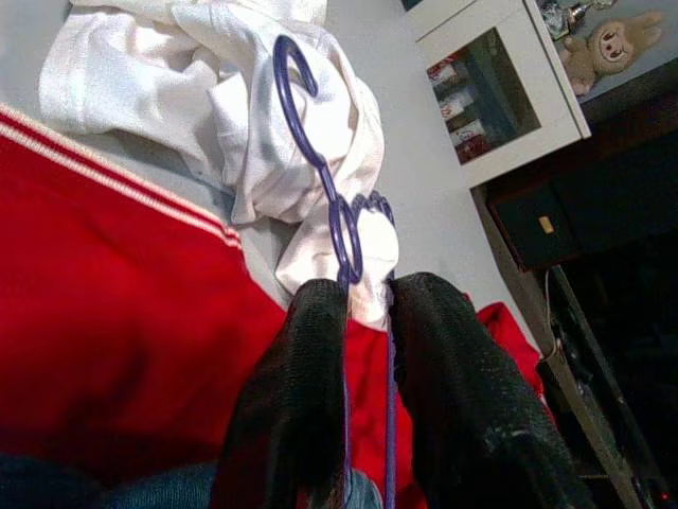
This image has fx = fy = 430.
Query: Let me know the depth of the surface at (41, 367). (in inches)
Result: about 4.5 inches
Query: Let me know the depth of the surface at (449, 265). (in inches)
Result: about 17.5 inches
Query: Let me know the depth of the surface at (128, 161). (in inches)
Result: about 6.7 inches
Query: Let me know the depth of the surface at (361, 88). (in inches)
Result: about 8.8 inches
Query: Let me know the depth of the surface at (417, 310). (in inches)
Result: about 3.2 inches
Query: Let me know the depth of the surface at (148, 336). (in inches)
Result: about 5.5 inches
